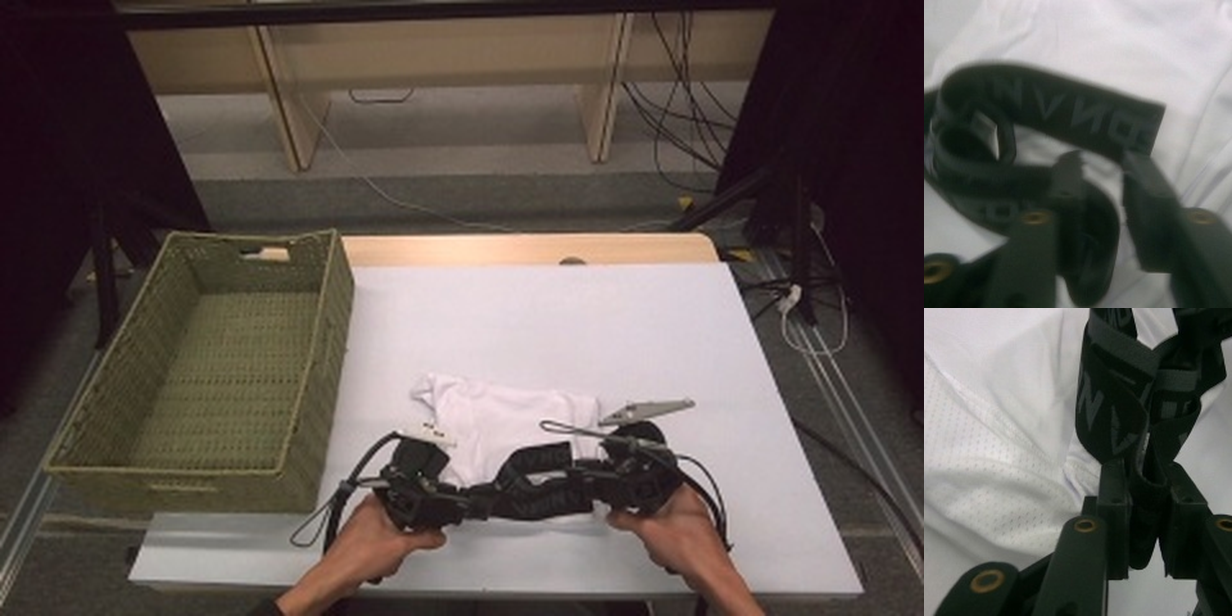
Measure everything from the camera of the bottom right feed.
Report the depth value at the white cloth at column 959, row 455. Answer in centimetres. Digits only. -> 13.5
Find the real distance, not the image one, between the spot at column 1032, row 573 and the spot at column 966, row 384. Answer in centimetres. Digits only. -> 11.4
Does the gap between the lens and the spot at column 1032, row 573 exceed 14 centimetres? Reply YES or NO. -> NO
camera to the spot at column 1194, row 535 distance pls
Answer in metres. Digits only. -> 0.071
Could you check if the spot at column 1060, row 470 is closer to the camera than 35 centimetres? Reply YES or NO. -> YES
